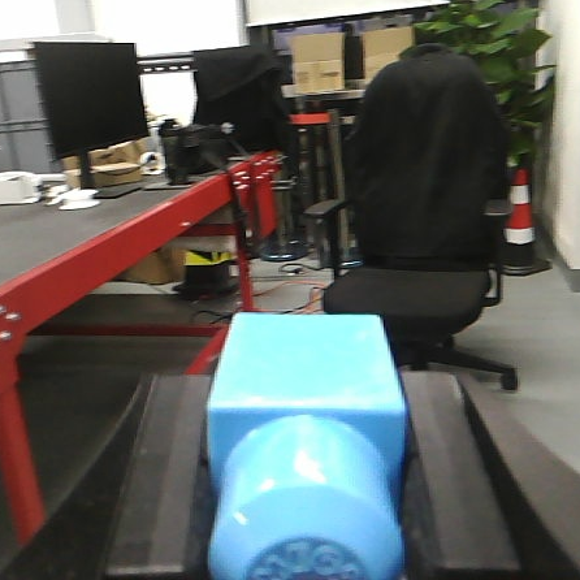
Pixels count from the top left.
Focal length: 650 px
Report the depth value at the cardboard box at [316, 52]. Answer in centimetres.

approximately 328 centimetres

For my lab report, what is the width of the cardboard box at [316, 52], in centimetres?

approximately 26 centimetres

